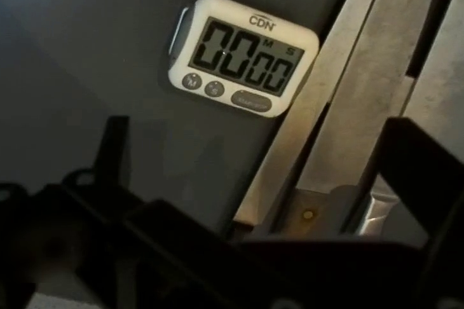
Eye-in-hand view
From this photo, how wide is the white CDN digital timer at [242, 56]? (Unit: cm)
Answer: 8.5 centimeters
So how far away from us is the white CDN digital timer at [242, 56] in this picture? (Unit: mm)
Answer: 280 millimeters
